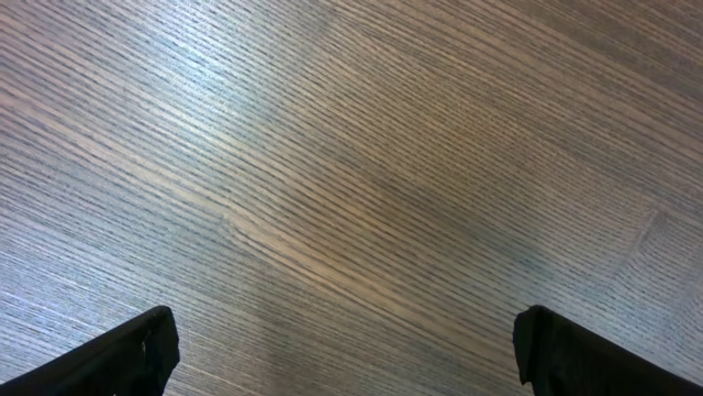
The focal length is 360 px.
What's the depth of the table @ x=352, y=165 in this frame? In cm, please. Round it. Spell it out.
Answer:
fifteen centimetres
how far is the point at x=125, y=74 from the table @ x=352, y=165 in real life
In cm, please. Round it. Spell it out.
Answer:
ten centimetres
Can you tell me whether the point at x=567, y=348 or the point at x=363, y=257 is closer to the camera?
Answer:
the point at x=567, y=348
